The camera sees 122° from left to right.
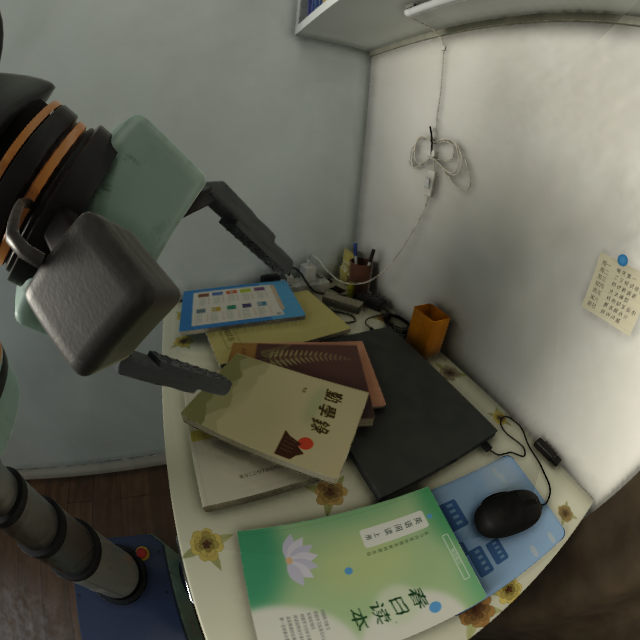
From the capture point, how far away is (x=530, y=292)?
427 millimetres

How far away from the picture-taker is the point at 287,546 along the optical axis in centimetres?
28.4

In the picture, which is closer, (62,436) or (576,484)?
(576,484)

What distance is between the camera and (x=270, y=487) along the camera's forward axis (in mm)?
348

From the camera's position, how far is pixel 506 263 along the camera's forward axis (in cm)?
46.4

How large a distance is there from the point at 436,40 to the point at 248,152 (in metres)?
0.54

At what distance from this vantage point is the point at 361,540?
0.29 m

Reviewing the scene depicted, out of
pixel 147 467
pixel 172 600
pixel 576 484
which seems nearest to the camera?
pixel 576 484

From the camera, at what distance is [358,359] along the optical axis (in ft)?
1.75

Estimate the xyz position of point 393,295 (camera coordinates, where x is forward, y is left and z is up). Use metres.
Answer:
(0.805, -0.201, 0.067)

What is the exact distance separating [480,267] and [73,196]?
1.974 feet

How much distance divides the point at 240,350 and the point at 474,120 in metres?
0.63

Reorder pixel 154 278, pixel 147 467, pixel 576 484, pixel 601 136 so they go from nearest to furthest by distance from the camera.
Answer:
1. pixel 154 278
2. pixel 601 136
3. pixel 576 484
4. pixel 147 467

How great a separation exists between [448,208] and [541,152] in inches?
9.59

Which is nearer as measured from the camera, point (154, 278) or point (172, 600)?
point (154, 278)

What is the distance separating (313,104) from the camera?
0.66 metres

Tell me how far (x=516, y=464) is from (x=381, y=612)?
325 millimetres

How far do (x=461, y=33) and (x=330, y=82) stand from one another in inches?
15.05

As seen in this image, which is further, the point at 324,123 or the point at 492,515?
the point at 324,123

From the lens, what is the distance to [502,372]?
506 mm

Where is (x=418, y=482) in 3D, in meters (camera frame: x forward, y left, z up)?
(0.375, -0.142, -0.234)

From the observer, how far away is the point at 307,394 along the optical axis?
43.1 cm

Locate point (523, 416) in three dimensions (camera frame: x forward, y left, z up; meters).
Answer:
(0.462, -0.387, -0.183)
